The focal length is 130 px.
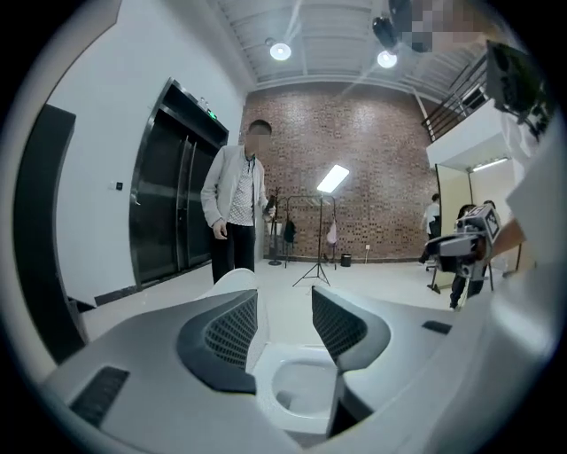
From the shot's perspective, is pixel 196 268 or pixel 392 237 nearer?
pixel 196 268

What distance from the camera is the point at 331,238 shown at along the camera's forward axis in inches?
105.40

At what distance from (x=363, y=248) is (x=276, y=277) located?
2.094 metres

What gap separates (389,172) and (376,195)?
710 millimetres

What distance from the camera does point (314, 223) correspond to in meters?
3.055

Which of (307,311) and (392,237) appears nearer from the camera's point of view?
(307,311)

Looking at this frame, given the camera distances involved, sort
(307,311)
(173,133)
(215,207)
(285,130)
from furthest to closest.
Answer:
1. (285,130)
2. (173,133)
3. (307,311)
4. (215,207)

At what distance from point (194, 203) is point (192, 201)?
0.195ft

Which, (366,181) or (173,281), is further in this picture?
(366,181)

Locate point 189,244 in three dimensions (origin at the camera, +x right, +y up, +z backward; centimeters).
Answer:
(-184.1, -38.5, -222.8)

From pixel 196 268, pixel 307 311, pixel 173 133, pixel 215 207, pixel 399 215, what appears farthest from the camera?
pixel 399 215

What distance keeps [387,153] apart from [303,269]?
346.6cm

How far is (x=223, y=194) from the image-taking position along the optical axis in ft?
2.815

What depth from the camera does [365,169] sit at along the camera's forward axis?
279.4 cm

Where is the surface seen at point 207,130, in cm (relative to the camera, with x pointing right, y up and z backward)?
(-171.1, 206.0, -235.4)

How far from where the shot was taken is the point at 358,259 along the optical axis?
2848 millimetres

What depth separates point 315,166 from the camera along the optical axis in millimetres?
3024

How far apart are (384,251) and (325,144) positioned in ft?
9.752

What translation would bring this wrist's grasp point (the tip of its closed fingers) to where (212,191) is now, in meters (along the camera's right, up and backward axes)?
(-0.514, 0.276, -0.736)

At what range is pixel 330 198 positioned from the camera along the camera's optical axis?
9.735 feet

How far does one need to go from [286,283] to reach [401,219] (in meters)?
3.045

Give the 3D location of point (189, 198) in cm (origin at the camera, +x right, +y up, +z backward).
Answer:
(-184.2, 49.8, -221.9)

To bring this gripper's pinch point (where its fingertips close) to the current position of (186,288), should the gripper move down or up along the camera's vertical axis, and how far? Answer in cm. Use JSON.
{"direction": "down", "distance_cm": 86.1}

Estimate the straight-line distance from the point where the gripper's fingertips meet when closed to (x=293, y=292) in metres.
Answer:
1.823

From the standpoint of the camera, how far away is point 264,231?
3.224 m

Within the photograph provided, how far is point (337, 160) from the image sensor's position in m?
2.918

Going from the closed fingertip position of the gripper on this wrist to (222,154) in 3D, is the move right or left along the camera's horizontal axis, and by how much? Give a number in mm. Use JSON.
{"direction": "left", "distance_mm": 467}
